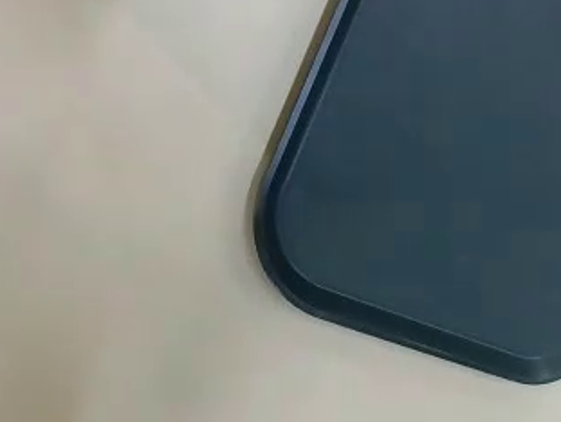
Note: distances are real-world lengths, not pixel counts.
Q: If I drew a straight line from point (x=522, y=410) to point (x=327, y=228), how long would it be? Roughly is fine.
A: 20 cm
Q: What's the 3D distance point (x=219, y=35) to point (x=502, y=91)? Roughly is fine.
A: 16 cm
Q: What is the distance between the camera and point (x=327, y=228)? Roughly is fine.
A: 35 cm
Q: Estimate the camera's range to point (x=219, y=35). Roughly is fine.
A: 32 cm
Q: Can you tell how much farther the camera is from point (x=522, y=410) than from point (x=55, y=166)? Roughly is fine.
A: 10 cm
Q: What's the z-distance of point (x=406, y=195) from the camera? Roughly is fine.
A: 36 cm
Q: What distance separates point (x=502, y=91) from the camera? Roughly is fine.
A: 36 cm
